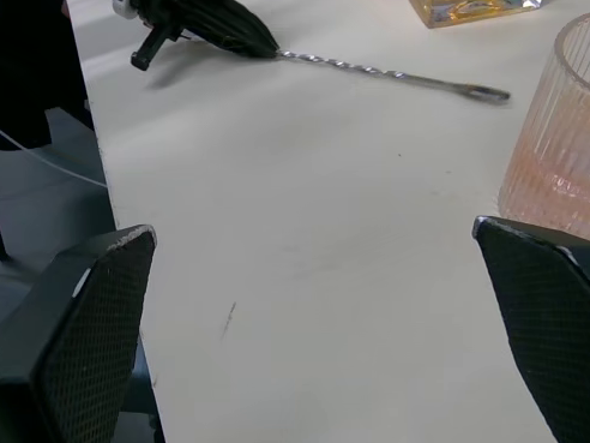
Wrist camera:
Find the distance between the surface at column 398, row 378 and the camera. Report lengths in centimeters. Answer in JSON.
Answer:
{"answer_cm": 20}
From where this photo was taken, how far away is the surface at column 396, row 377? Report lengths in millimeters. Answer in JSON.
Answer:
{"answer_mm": 202}
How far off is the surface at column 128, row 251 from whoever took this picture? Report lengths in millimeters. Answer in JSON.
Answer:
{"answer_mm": 87}
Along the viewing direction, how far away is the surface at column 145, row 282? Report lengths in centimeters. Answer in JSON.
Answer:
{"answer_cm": 10}
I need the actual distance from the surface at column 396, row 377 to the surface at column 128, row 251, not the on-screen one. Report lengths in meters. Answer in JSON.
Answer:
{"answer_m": 0.15}
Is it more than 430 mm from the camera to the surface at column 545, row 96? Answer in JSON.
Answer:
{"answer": false}
